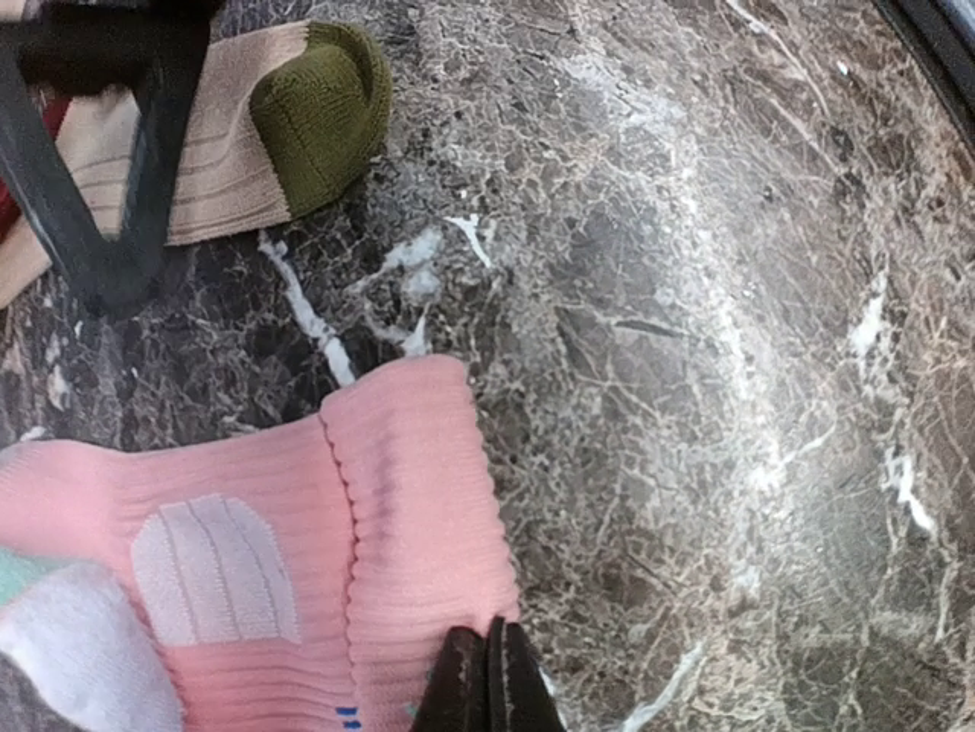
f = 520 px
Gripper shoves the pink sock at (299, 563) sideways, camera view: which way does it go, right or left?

Left.

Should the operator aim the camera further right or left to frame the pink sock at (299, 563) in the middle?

Left.

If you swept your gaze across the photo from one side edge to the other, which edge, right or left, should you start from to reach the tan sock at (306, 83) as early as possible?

Left.

